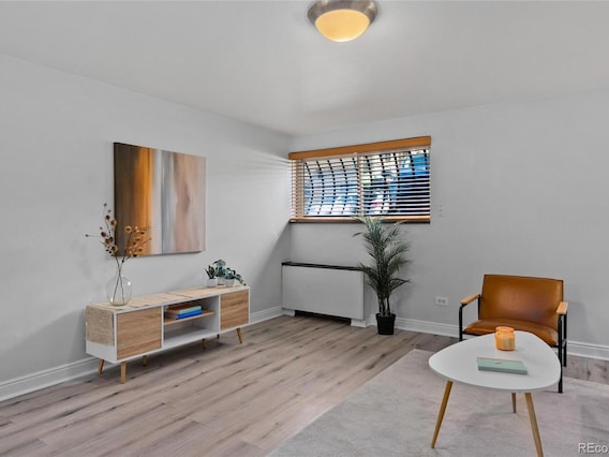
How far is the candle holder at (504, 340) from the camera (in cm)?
243.9
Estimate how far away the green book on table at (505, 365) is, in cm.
210.9
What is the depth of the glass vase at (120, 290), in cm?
354.9
